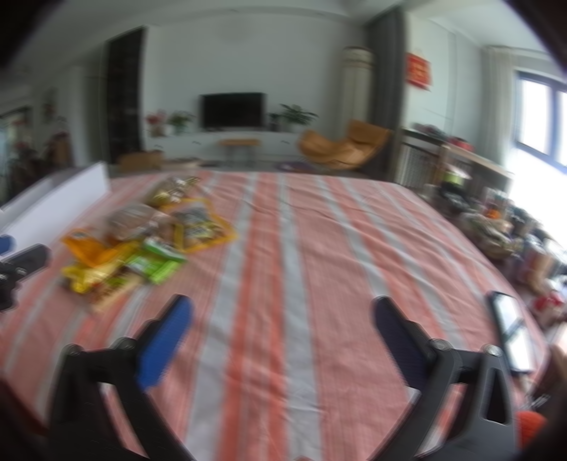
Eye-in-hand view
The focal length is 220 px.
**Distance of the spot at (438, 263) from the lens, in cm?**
~29.6 centimeters

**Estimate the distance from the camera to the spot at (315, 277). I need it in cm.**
~27.0 centimeters

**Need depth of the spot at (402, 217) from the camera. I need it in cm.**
~43.5 centimeters

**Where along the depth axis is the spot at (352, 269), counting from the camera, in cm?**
~28.4 centimeters

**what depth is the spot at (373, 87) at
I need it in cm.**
~204.8 centimeters

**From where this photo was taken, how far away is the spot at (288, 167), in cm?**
~222.0 centimeters

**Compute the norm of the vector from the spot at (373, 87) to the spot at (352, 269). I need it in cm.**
~275.2 centimeters

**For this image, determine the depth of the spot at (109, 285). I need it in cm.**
~20.1 centimeters

